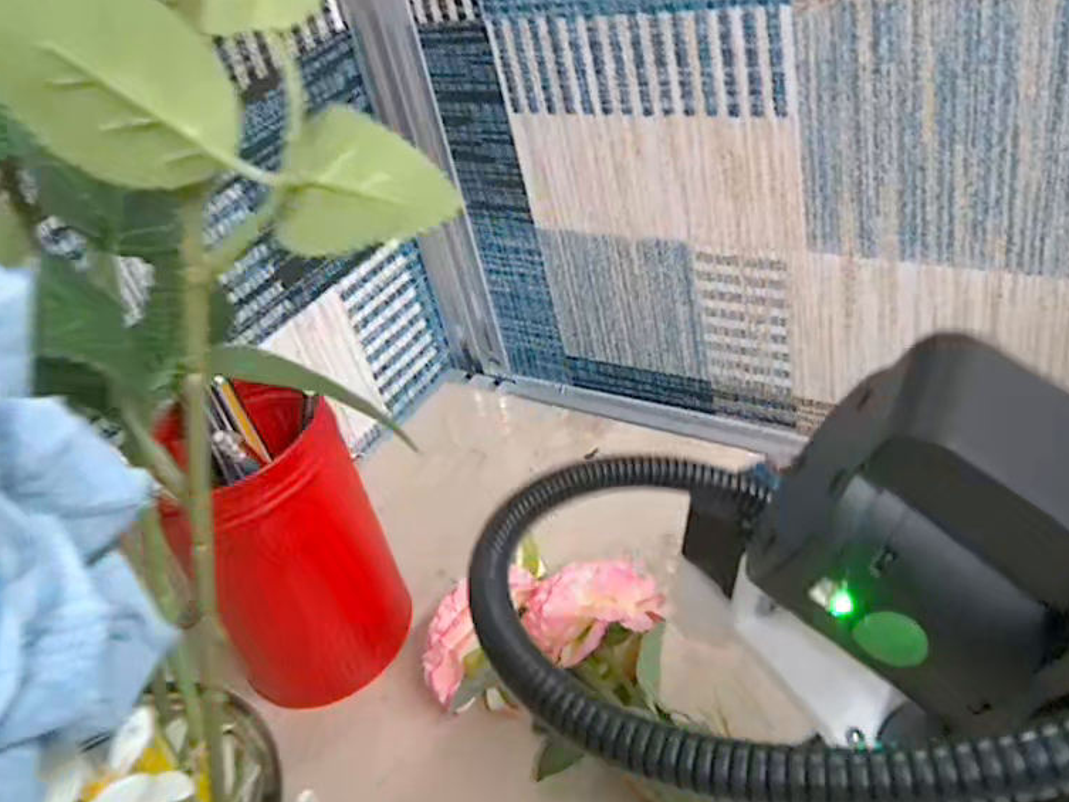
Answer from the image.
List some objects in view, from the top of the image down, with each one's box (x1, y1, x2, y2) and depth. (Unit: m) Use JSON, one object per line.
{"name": "red cup", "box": [159, 383, 412, 708], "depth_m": 0.504}
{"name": "pink artificial flower", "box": [524, 561, 663, 667], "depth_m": 0.466}
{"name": "pink artificial flower", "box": [423, 564, 535, 710], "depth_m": 0.490}

